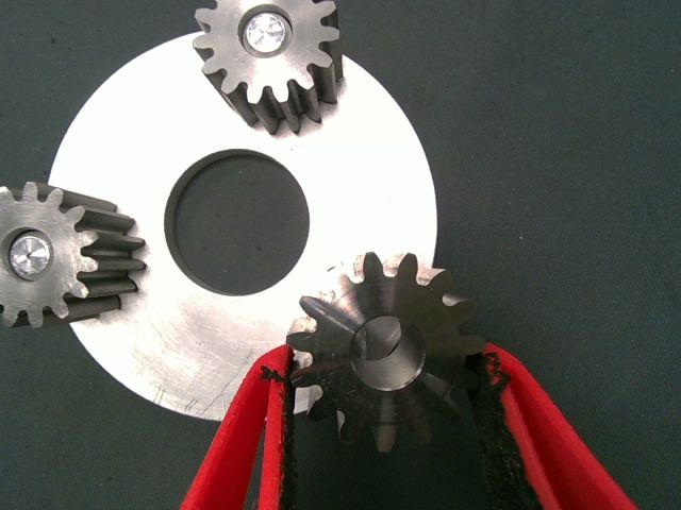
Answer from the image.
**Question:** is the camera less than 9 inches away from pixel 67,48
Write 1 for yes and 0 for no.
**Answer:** 1

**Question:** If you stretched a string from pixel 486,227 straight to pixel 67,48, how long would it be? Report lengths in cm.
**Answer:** ~17.4 centimeters

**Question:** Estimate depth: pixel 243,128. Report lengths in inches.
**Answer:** Around 5.7 inches.

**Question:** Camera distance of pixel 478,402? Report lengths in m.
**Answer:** About 0.084 meters.

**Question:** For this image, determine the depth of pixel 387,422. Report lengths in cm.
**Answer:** Maybe 8.3 centimeters.

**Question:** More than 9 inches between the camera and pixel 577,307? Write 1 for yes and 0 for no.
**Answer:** 0

